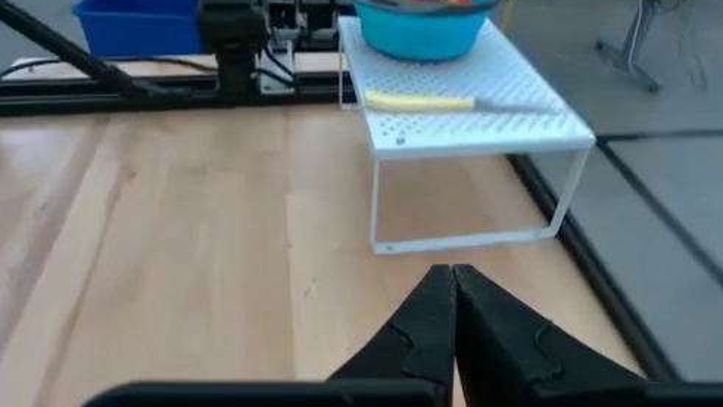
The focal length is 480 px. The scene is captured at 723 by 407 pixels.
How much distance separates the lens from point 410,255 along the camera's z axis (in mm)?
507

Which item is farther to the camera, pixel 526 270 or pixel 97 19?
pixel 97 19

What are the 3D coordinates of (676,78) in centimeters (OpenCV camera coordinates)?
(202.3, -79.9, 286.2)

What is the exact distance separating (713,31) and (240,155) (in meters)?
4.308

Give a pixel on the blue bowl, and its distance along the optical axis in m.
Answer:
(423, 31), 0.495 m

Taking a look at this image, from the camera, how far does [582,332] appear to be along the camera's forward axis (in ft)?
1.421

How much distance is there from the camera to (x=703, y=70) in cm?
296.6

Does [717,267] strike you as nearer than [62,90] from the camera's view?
No

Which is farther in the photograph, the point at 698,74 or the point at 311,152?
the point at 698,74

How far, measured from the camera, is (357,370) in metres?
0.061

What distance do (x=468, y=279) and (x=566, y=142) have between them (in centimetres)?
39.5

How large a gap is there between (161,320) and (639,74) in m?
3.194

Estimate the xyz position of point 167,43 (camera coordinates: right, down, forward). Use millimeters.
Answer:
(-846, -701, 2154)

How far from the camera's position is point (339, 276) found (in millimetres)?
485

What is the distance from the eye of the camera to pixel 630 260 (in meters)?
1.672

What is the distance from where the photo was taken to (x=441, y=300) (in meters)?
0.083

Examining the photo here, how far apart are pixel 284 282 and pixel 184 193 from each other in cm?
18.7

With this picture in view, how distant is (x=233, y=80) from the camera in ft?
2.329
